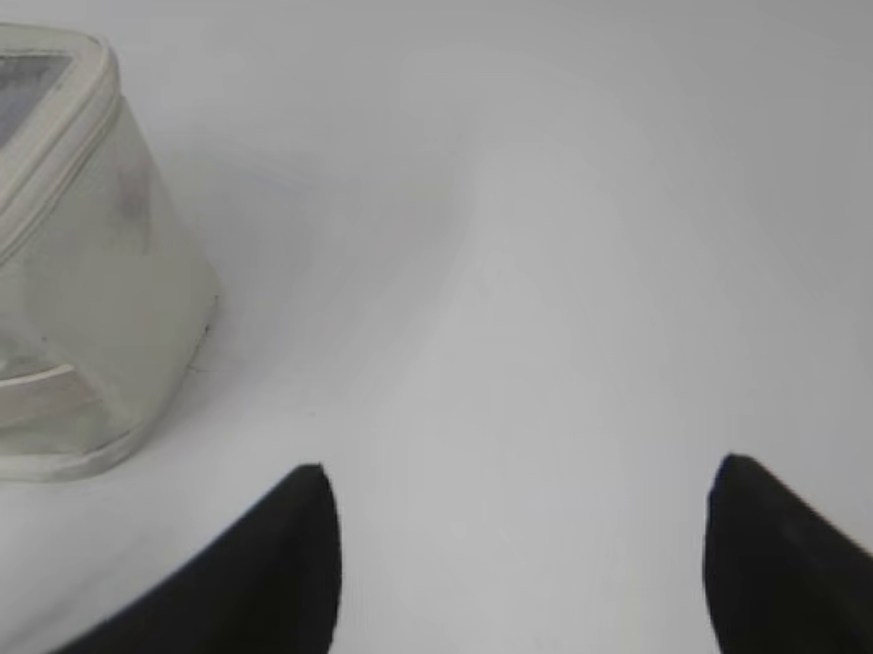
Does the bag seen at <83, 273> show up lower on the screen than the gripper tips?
no
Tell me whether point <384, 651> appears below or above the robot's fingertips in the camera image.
below
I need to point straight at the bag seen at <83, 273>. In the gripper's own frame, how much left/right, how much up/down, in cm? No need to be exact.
left: 17, down: 3
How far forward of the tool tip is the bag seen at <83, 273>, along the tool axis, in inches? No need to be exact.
8
